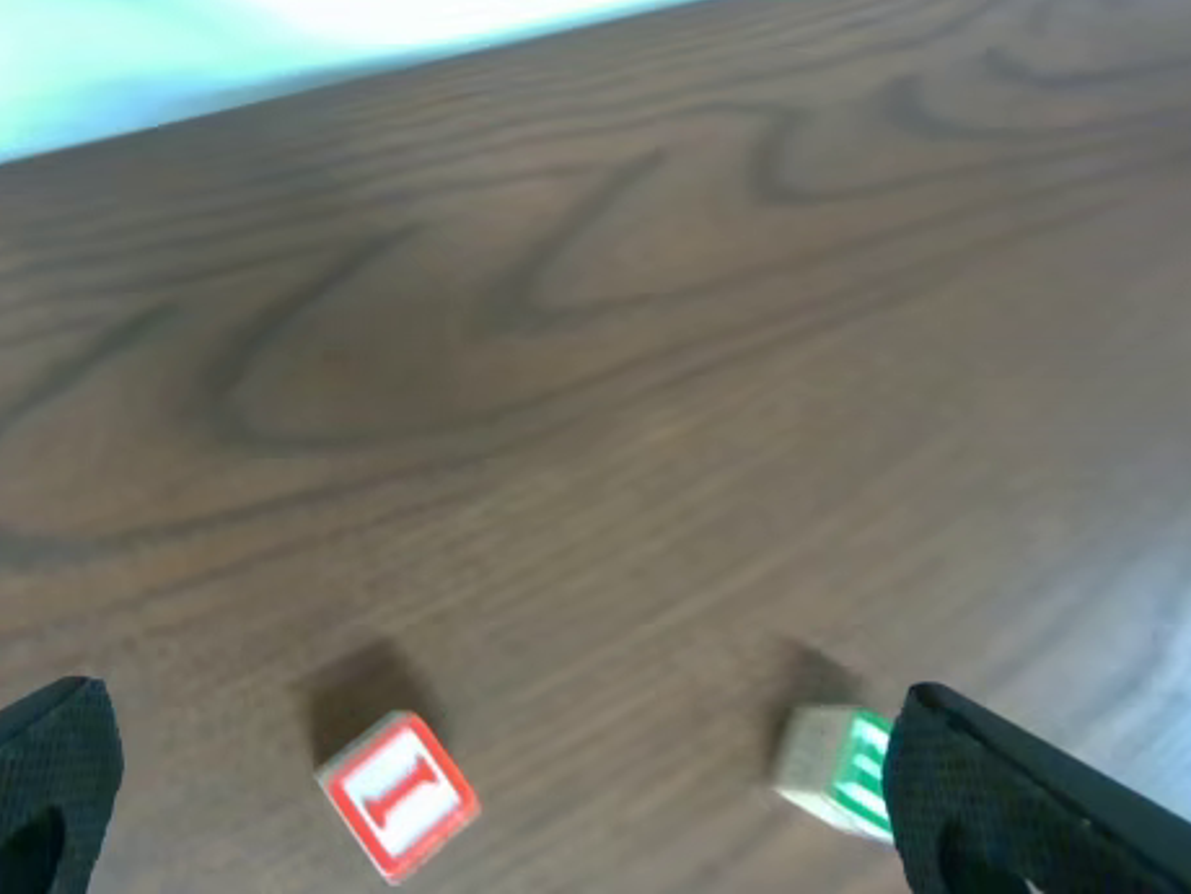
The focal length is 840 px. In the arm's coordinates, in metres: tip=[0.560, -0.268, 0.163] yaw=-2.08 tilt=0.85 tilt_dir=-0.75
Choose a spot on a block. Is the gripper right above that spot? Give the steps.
Block: pixel (394, 786)
Where the gripper would land: (342, 735)
Offset right in the picture ≈ 0.012 m
Offset up in the picture ≈ -0.013 m
Picture right, in the arm's axes = (cos(yaw), sin(yaw)) = (cos(-2.08), sin(-2.08)) = (-0.487, -0.873)
Picture up, in the arm's axes = (-sin(yaw), cos(yaw)) = (0.873, -0.487)
Move = offset right · picture right + offset up · picture up = 0.012 · (-0.487, -0.873) + (-0.013) · (0.873, -0.487) = (-0.017, -0.004) m
New position = tip + move = (0.560, -0.268) + (-0.017, -0.004) = (0.543, -0.272) m
Distance to move = √((-0.017)² + (-0.004)²) = 0.017 m
Lined up (within 0.02 m)? 0.017 < 0.02, so yes
